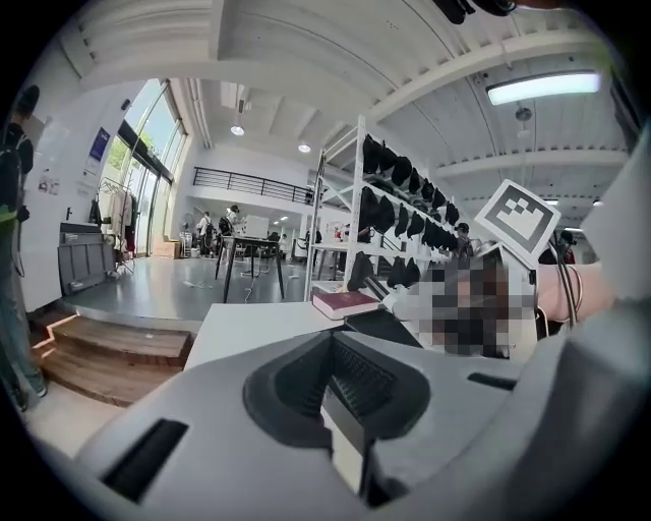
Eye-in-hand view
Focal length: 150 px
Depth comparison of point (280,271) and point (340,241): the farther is point (280,271).
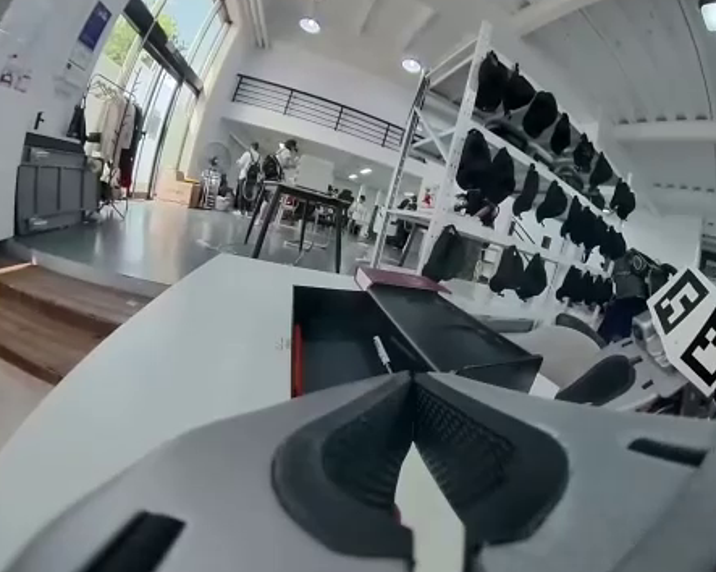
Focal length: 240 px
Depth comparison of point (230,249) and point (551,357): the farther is point (230,249).
